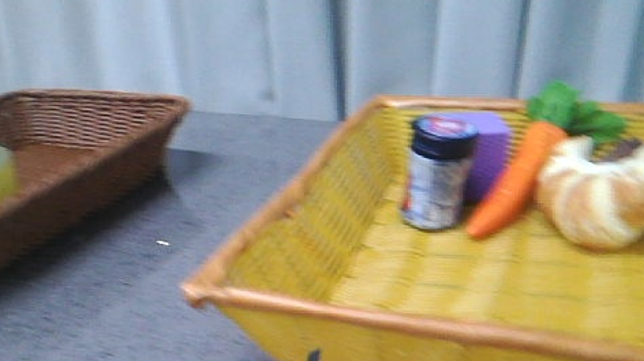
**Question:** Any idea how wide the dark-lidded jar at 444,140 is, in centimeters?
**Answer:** 4.3

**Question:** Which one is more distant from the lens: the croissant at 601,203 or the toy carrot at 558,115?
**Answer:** toy carrot

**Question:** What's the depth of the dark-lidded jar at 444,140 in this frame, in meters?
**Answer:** 0.479

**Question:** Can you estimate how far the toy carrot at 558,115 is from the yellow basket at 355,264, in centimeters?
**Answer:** 23.7

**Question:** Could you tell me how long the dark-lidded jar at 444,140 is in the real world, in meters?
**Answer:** 0.084

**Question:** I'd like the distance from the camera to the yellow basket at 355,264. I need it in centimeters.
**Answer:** 47.8

